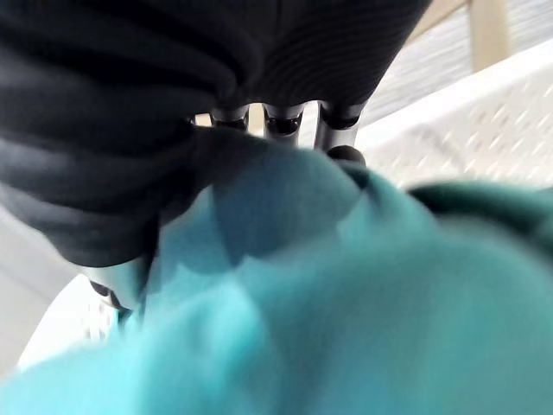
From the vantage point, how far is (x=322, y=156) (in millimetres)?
66

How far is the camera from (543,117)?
0.15m

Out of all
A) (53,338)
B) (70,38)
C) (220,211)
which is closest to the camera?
(70,38)

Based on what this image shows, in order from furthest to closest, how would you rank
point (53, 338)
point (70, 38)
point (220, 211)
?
point (53, 338) → point (220, 211) → point (70, 38)

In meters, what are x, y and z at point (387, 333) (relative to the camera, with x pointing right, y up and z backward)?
(0.021, -0.021, -0.047)

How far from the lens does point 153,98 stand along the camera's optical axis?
0.137ft

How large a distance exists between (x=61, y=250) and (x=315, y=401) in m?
0.06

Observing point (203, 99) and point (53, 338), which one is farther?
point (53, 338)

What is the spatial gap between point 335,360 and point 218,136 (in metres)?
0.06

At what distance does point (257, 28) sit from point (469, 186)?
6.7 cm

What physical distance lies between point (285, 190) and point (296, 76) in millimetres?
27

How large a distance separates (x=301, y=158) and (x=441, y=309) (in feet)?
0.14

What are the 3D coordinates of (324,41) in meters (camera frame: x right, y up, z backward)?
(0.011, 0.036, -0.053)

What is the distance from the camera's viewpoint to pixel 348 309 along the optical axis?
0.164ft

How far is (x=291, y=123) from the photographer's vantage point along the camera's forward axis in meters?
0.10

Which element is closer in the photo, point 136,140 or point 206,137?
point 136,140

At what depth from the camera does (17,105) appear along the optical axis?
1.38 inches

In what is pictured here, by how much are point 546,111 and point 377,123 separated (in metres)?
0.10

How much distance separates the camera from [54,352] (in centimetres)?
13.1

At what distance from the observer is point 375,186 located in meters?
0.07

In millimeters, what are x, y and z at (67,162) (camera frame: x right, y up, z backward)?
(-32, 9, -41)

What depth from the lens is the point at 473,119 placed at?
15.4 cm

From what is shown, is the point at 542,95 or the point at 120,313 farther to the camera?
the point at 542,95
